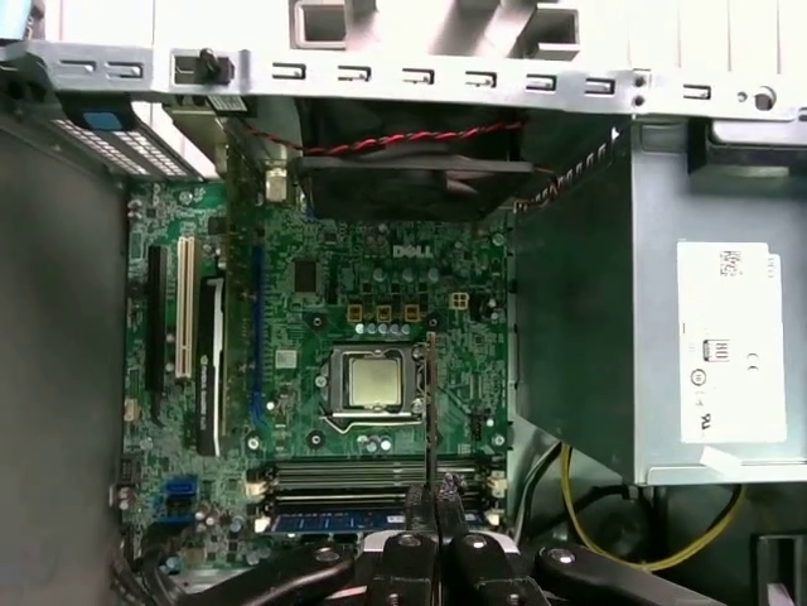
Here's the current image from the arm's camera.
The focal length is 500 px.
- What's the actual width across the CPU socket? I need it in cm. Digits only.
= 6.2
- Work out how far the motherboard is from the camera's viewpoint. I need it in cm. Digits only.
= 32.1
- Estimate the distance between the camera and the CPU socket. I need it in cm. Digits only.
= 31.9
